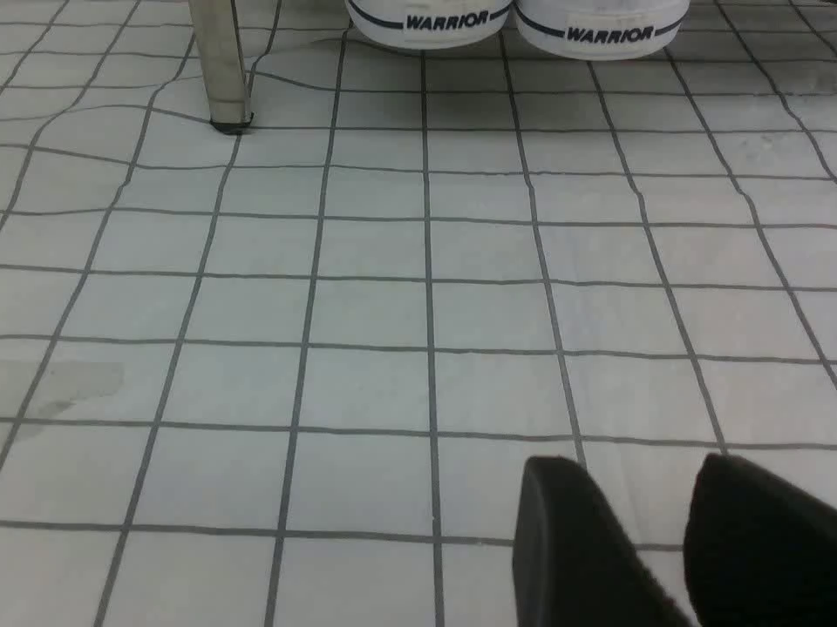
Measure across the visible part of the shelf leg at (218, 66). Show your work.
Real span ≈ 2.1 cm
Endpoints: (202, 69), (243, 62)
Span in the image = √((243 − 202)² + (69 − 62)²) = 42 px
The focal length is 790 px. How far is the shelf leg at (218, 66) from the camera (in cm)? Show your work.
Distance from the camera = focal length × real span / span in the image = 790 × 2.1 / 42 = 39.5 cm
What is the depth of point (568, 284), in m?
0.32
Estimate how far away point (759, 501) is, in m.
0.10
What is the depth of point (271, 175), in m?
0.38
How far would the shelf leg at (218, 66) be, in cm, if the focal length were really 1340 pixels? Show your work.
Distance from the camera = focal length × real span / span in the image = 1340 × 2.1 / 42 = 67.0 cm
